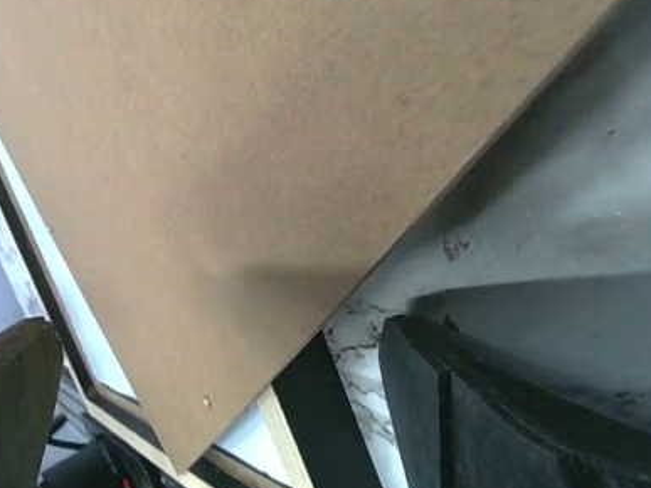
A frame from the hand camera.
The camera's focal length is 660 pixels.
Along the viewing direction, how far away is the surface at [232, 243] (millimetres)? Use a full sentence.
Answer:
From the viewpoint of this photo, the surface at [232, 243] is 161 millimetres away.
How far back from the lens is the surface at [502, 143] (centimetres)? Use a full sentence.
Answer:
From where the picture was taken, the surface at [502, 143] is about 11.3 centimetres away.
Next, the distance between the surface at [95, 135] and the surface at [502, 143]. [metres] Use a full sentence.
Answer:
Taking depth into account, the surface at [95, 135] and the surface at [502, 143] are 0.148 metres apart.
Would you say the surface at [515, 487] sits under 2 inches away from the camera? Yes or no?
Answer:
no
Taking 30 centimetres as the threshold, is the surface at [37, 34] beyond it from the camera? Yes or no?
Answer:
no
